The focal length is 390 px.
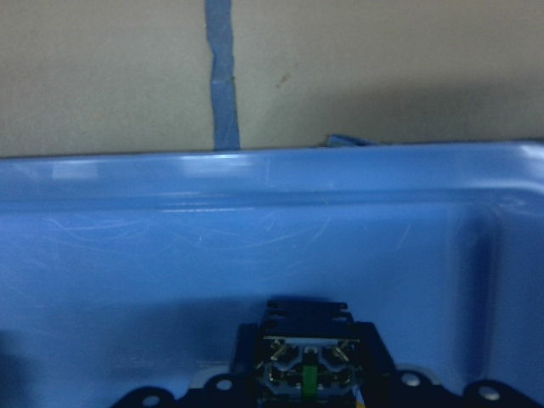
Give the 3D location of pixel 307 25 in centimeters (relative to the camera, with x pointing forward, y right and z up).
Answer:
(14.5, 1.2, 6.6)

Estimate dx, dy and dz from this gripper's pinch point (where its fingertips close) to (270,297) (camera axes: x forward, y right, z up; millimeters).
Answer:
(5, -14, 19)

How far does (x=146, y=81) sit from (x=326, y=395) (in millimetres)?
129

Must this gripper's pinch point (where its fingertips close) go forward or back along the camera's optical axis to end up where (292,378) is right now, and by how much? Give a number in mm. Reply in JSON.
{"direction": "back", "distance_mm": 37}

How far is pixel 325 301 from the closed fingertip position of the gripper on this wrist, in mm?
20

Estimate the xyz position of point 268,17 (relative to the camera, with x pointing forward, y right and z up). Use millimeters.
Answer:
(145, -2, 69)

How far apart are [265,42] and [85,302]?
0.428 feet

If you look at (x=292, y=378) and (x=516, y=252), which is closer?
(x=292, y=378)

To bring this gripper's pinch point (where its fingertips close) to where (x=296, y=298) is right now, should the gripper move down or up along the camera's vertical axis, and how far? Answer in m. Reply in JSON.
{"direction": "up", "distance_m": 0.018}

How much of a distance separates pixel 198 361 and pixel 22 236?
9.1 cm

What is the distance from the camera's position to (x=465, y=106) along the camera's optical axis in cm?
14.9

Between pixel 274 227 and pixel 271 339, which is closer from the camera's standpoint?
pixel 271 339

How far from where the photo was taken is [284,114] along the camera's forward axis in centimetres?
15.2

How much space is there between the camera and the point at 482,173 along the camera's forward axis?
0.390 feet

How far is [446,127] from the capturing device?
15.1 cm

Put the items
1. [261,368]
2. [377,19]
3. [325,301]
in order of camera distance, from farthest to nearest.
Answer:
[325,301], [377,19], [261,368]

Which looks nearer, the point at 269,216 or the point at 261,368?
the point at 261,368

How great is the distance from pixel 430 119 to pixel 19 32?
0.16m

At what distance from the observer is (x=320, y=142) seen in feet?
0.51

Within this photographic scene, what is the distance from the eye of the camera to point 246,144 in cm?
15.5

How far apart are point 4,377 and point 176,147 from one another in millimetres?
133

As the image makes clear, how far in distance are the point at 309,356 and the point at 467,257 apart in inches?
3.08

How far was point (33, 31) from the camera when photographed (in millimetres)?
150

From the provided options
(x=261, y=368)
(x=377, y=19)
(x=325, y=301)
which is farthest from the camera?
(x=325, y=301)

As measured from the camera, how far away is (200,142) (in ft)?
0.51

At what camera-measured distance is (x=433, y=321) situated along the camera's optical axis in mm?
164

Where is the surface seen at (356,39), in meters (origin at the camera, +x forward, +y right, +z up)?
(0.145, 0.030, 0.061)
